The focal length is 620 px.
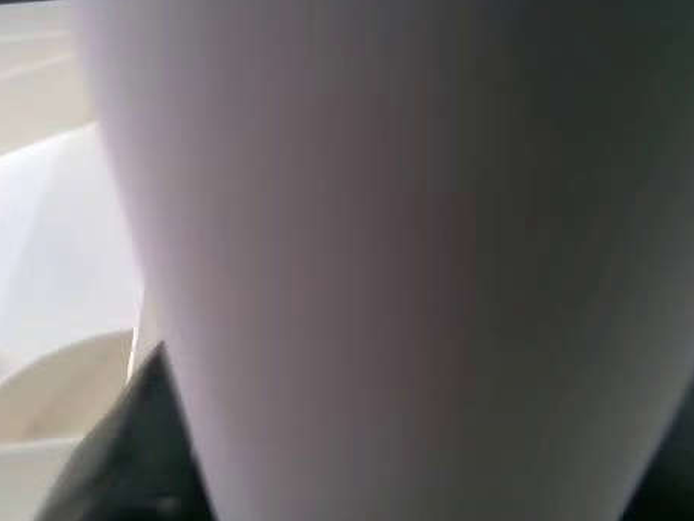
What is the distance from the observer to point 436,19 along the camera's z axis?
36 mm

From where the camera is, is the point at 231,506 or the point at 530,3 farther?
the point at 231,506

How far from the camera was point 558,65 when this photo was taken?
37mm

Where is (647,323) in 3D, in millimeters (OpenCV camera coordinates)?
(24, 5, 50)

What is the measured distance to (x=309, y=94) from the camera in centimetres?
3.9

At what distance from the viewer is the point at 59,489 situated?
0.060 metres

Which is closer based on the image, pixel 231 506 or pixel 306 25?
pixel 306 25

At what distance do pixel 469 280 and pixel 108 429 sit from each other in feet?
0.133

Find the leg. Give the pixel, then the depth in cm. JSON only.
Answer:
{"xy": [423, 234], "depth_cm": 4.2}

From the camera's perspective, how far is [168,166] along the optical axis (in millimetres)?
47

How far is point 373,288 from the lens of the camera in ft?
0.147

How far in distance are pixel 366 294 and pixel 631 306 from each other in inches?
0.82

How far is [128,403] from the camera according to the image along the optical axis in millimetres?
64

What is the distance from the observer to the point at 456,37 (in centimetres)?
3.7

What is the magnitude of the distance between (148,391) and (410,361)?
0.102 feet

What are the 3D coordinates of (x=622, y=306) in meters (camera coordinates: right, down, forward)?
(0.021, 0.004, 0.048)
